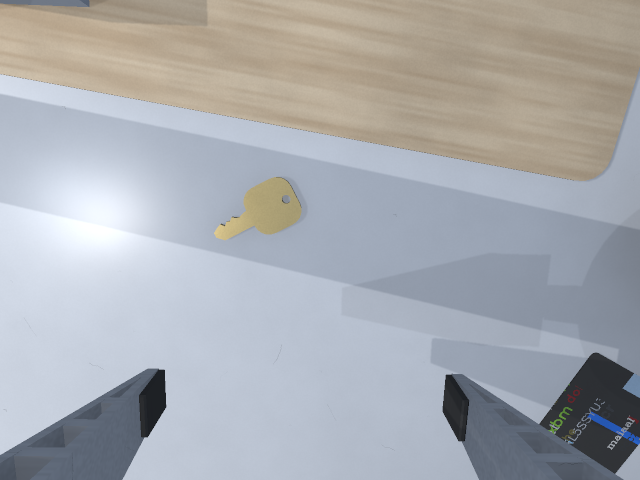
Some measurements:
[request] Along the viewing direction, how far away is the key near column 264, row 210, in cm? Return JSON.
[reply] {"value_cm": 18.1}
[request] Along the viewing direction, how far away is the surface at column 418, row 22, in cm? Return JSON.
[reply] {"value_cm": 16.9}
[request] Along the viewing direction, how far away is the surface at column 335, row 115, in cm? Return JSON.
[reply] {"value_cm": 17.6}
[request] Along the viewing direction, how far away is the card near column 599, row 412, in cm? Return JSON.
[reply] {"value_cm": 20.7}
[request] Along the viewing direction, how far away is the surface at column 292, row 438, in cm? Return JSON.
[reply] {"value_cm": 20.9}
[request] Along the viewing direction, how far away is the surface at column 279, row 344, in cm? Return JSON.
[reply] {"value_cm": 19.8}
